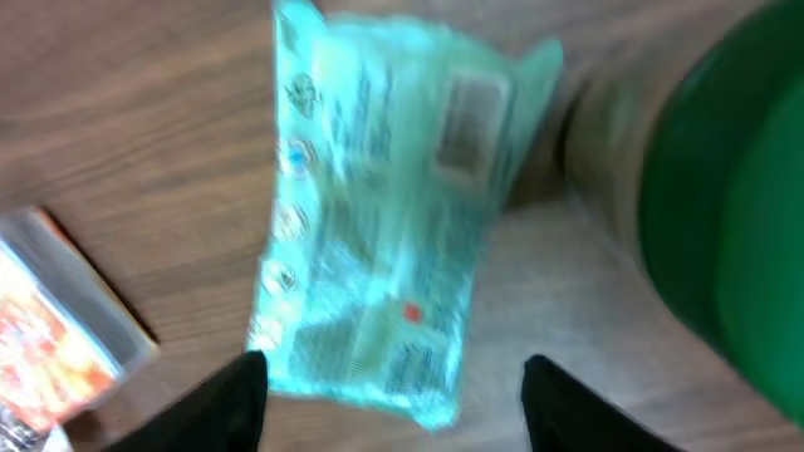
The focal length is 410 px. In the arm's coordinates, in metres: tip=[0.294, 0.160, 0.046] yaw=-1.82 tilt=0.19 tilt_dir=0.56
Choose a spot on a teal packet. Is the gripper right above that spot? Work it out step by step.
Teal packet: at (376, 215)
Spot straight below the gripper: (416, 291)
Offset right in the picture ≈ -0.014 m
Offset up in the picture ≈ 0.025 m
Picture right, in the arm's axes = (cos(yaw), sin(yaw)) = (cos(-1.82), sin(-1.82)) = (-0.247, -0.969)
Picture up, in the arm's axes = (-sin(yaw), cos(yaw)) = (0.969, -0.247)
Move = offset right · picture right + offset up · picture up = -0.014 · (-0.247, -0.969) + 0.025 · (0.969, -0.247) = (0.028, 0.007) m
Target = tip + move = (0.294, 0.160) + (0.028, 0.007) = (0.322, 0.167) m
Length of the move = √(0.028² + 0.007²) = 0.029 m
Lined up (within 0.02 m)? 0.029 ≥ 0.02, so no
